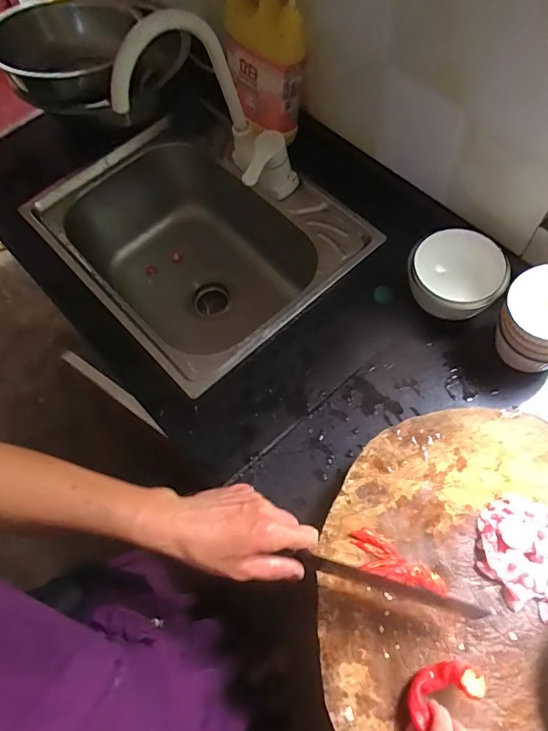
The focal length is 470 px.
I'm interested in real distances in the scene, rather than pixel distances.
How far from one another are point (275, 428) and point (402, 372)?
0.200 meters

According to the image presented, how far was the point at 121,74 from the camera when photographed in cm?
59.5

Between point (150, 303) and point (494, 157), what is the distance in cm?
67.6

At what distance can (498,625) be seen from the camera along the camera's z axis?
44.0 centimetres

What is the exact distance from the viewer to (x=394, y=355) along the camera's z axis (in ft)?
2.224

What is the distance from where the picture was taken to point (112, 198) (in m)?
1.072

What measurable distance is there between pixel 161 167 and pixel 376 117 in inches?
16.58

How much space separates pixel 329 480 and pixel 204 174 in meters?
0.677

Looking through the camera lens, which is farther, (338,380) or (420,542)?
(338,380)

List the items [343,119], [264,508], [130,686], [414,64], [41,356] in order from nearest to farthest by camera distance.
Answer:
1. [130,686]
2. [264,508]
3. [414,64]
4. [343,119]
5. [41,356]

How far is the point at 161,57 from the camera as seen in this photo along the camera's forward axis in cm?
68.4

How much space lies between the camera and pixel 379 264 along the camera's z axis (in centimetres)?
73.8

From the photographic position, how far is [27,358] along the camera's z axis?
1616mm

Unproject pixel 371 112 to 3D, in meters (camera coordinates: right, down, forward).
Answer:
(0.180, -0.461, 0.882)

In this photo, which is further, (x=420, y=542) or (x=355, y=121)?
(x=355, y=121)

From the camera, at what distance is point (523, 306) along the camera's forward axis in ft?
1.889

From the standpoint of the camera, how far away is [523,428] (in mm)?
532

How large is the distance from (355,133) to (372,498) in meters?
0.728

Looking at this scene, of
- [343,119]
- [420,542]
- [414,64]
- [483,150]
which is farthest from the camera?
[343,119]

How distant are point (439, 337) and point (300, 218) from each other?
1.048 ft

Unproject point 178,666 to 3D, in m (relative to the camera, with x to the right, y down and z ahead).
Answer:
(-0.098, 0.310, 0.464)

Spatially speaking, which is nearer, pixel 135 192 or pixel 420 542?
pixel 420 542

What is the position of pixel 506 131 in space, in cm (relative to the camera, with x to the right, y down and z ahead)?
(31.1, -30.9, 63.1)
